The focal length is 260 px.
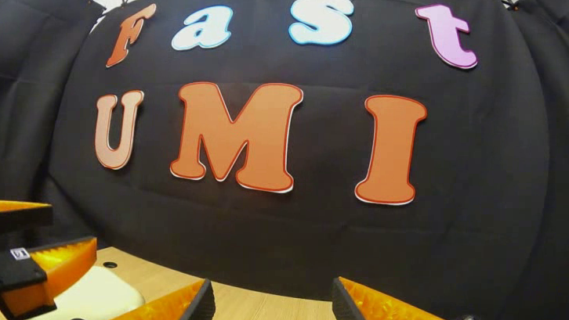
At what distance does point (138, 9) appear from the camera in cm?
82.8

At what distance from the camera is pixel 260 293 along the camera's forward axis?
0.674m

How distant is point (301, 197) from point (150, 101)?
58.9cm

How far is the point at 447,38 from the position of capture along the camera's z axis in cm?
53.5

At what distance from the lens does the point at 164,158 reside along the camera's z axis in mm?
692

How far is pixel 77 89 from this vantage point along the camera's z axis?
2.789ft

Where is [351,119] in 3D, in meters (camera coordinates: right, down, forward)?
(0.165, -0.114, 0.598)

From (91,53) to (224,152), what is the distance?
1011 millimetres

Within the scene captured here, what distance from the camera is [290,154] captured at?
2.043 ft

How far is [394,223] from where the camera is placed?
0.581 meters

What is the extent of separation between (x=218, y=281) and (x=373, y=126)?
0.689m

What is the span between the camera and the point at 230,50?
26.87 inches

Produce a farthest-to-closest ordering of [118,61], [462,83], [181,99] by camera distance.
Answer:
[118,61]
[181,99]
[462,83]

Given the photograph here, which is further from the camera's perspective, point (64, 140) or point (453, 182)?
point (64, 140)

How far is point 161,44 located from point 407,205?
0.988 metres

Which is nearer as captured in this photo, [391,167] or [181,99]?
[391,167]

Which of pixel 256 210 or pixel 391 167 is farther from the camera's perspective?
pixel 256 210

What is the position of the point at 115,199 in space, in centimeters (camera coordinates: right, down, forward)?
(-59.3, 15.1, 73.4)

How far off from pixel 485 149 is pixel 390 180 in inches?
12.06

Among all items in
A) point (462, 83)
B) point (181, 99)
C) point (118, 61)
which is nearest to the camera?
point (462, 83)

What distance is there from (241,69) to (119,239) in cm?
79.8

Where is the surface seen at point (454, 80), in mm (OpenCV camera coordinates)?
(462, -251, 539)

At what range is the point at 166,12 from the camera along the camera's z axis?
0.776m
